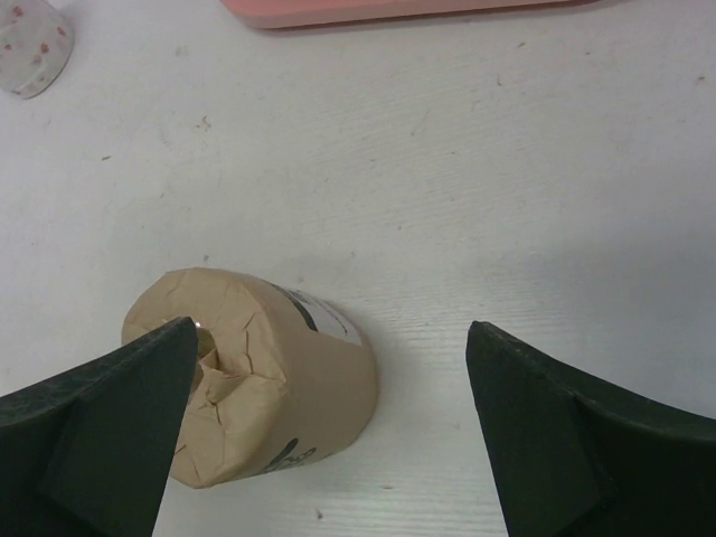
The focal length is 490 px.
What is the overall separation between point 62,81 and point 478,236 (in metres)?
0.516

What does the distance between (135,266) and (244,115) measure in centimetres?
16.4

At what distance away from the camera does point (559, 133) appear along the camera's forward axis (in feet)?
0.991

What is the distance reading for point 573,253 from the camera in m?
0.284

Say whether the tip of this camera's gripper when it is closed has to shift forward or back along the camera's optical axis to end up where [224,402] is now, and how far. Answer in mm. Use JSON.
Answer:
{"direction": "forward", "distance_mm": 66}

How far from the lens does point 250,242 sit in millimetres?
378

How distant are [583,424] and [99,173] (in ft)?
1.667

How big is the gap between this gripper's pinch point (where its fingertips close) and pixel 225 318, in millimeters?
98

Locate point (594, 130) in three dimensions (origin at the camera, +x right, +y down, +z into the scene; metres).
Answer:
(0.142, -0.083, 0.294)

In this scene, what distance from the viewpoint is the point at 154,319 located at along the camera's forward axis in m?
0.250

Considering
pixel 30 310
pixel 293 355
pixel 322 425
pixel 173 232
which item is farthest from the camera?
pixel 30 310

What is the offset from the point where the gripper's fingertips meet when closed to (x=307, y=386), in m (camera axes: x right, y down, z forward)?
(-0.015, 0.037, 0.078)

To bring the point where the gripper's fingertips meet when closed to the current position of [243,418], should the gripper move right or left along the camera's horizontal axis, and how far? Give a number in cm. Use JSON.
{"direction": "left", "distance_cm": 4.1}

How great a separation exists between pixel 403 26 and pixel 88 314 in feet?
1.204

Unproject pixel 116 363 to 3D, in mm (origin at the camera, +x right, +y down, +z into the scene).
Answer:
(-51, 20, 100)

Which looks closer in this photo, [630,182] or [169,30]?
[630,182]

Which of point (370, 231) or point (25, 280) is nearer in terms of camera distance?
point (370, 231)

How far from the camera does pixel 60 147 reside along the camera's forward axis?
1.678 feet

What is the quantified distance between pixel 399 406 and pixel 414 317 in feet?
0.185

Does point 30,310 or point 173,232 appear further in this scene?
point 30,310

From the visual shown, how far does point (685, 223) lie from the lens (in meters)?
0.264

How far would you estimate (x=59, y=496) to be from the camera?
0.241 feet

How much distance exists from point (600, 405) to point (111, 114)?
0.535 m

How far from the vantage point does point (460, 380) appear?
292 millimetres

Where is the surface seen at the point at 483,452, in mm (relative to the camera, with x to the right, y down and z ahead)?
(71, 105, 278)

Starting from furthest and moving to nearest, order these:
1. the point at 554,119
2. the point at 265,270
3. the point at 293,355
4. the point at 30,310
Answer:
the point at 30,310, the point at 265,270, the point at 554,119, the point at 293,355

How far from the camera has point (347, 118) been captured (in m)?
0.368
